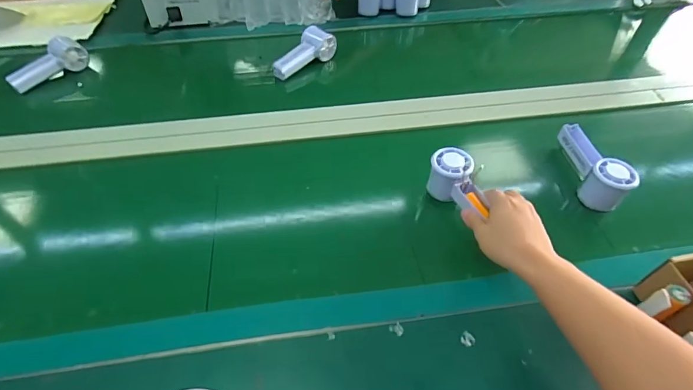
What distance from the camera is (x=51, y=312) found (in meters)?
0.490

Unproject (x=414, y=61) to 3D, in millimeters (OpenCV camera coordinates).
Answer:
(237, -467, 1353)

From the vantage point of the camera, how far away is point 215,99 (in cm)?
109.6

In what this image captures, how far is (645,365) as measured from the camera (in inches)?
11.60

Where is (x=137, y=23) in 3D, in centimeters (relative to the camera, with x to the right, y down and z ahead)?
(-56.4, -46.2, 102.0)

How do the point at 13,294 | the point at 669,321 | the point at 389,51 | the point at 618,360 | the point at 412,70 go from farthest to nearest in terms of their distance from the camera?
1. the point at 412,70
2. the point at 389,51
3. the point at 13,294
4. the point at 669,321
5. the point at 618,360

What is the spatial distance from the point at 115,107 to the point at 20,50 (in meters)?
0.261

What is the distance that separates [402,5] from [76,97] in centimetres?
80.8

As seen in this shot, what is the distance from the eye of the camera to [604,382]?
12.79 inches

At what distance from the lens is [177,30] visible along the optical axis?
0.926 meters

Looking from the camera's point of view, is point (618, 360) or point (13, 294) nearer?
point (618, 360)

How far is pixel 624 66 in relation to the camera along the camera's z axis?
1221mm

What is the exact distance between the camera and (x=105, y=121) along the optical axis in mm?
1003

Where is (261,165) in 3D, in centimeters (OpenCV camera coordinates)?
(-33.4, -11.6, 148.2)

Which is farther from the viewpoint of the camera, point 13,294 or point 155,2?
point 155,2

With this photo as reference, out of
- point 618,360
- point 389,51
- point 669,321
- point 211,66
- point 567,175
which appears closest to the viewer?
point 618,360

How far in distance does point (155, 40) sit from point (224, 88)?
0.676ft

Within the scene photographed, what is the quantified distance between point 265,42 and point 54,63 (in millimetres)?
452

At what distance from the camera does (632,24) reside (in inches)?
46.81

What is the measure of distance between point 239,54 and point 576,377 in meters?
0.965

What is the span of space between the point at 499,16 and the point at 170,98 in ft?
2.935

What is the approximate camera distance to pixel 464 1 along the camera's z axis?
1.452 metres

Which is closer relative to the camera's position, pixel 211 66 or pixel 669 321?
pixel 669 321
